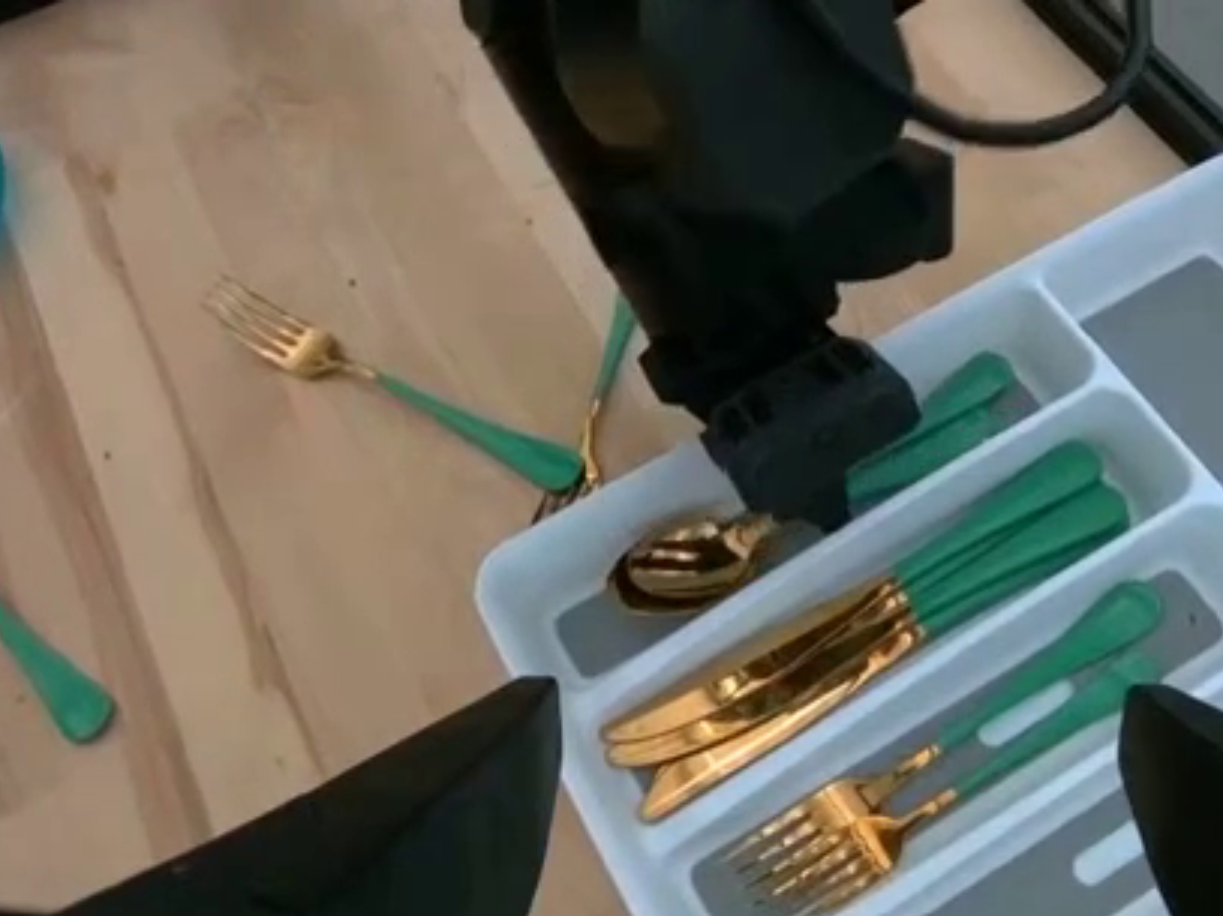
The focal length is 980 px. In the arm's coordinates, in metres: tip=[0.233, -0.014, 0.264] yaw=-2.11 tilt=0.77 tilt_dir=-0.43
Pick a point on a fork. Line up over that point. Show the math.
Fork: pixel (842, 839)
Spot straight below the gripper: (854, 880)
Error right in the picture ≈ -0.004 m
Error up in the picture ≈ 0.014 m
Picture right, in the arm's axes = (cos(yaw), sin(yaw)) = (cos(-2.11), sin(-2.11)) = (-0.513, -0.858)
Picture up, in the arm's axes = (-sin(yaw), cos(yaw)) = (0.858, -0.513)
Move = error right × picture right + error up × picture up = -0.004 × (-0.513, -0.858) + 0.014 × (0.858, -0.513) = (0.014, -0.004) m
Goal = tip + move = (0.233, -0.014) + (0.014, -0.004) = (0.247, -0.018) m
Length of the move = √(0.014² + (-0.004)²) = 0.015 m
Lined up before the move (within 0.02 m)? 0.015 < 0.02, so yes
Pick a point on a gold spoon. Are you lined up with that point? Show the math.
Gold spoon: pixel (686, 563)
Spot straight below the gripper: (854, 880)
Error right in the picture ≈ -0.060 m
Error up in the picture ≈ 0.116 m
Picture right, in the arm's axes = (cos(yaw), sin(yaw)) = (cos(-2.11), sin(-2.11)) = (-0.513, -0.858)
Picture up, in the arm's axes = (-sin(yaw), cos(yaw)) = (0.858, -0.513)
Move = error right × picture right + error up × picture up = -0.060 × (-0.513, -0.858) + 0.116 × (0.858, -0.513) = (0.130, -0.008) m
Goal = tip + move = (0.233, -0.014) + (0.130, -0.008) = (0.363, -0.022) m
Length of the move = √(0.130² + (-0.008)²) = 0.130 m
Lined up (within 0.02 m)? 0.130 ≥ 0.02, so no
